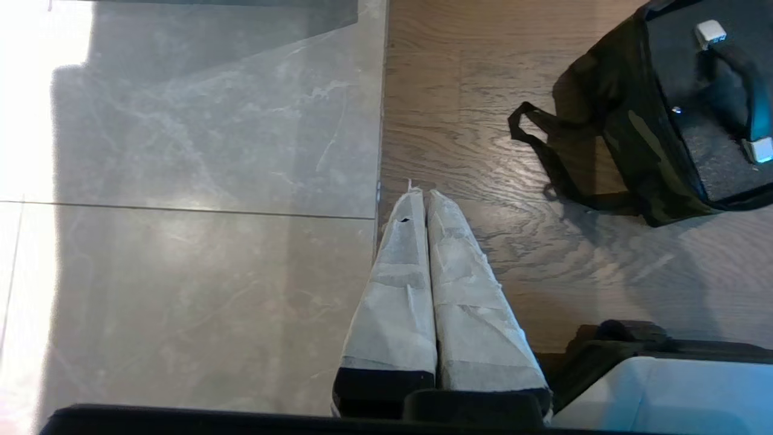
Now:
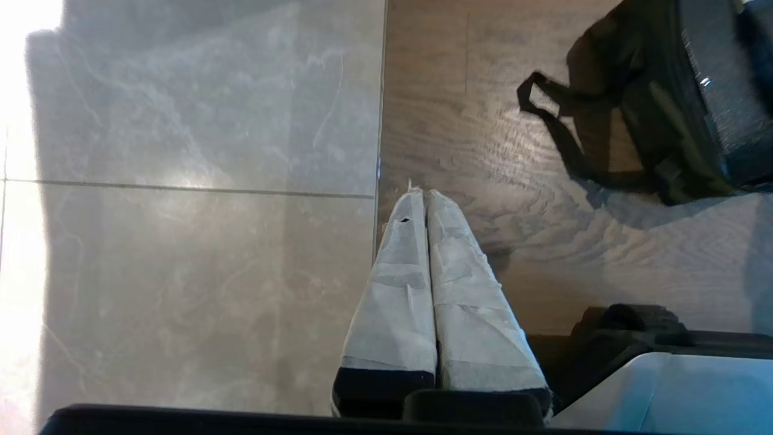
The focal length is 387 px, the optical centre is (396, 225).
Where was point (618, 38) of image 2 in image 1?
[597, 73]
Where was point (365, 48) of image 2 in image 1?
[366, 81]
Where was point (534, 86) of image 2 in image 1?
[523, 115]
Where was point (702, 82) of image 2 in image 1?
[673, 110]
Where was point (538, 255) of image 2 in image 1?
[532, 274]
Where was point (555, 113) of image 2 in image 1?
[544, 140]
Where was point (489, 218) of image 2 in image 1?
[483, 238]
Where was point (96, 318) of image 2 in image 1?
[101, 337]
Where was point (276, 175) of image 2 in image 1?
[281, 198]
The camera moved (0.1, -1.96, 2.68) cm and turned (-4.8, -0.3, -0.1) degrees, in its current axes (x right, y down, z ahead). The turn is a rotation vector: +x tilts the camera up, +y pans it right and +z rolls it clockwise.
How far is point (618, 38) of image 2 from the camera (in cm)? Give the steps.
In image 1: (597, 73)
Lens distortion: small
Without the rotation = (597, 73) rotated by (4.8, 0.3, 0.1) degrees = (608, 34)
Disparity in x = 608 - 618 = -10 px
Pixels from centre = 608 - 396 = 212 px
Depth = (focal length × move right - pixels from centre × move ahead) / disparity = (387 × 0.1 - 212 × 2.68) / (-10) = (38.7 - 568.16) / (-10) = -529.46 / (-10) = 52.9 cm
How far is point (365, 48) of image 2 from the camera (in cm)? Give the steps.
In image 1: (366, 81)
Lens distortion: small
Without the rotation = (366, 81) rotated by (4.8, 0.3, 0.1) degrees = (367, 43)
Disparity in y = 43 - 48 = -5 px, too small to triangulate
Depth by eye ≈ 58.6 cm
